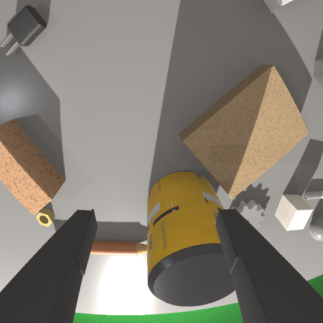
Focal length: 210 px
Along the camera's optical axis, how much farther is the gear at (251, 213) than the box at (21, 165)?
1. 7 cm
2. 12 cm
3. 4 cm

1.

Could you figure out which of the plug at (24, 28) and the marker at (118, 248) is farther away?
1. the plug
2. the marker

2.

In this picture, how far from the camera is the nut at (43, 219)?
1. 23 cm
2. 14 cm
3. 37 cm

1.

For this image, determine the depth of point (264, 187).
1. 67 cm
2. 23 cm
3. 40 cm
4. 14 cm

2.

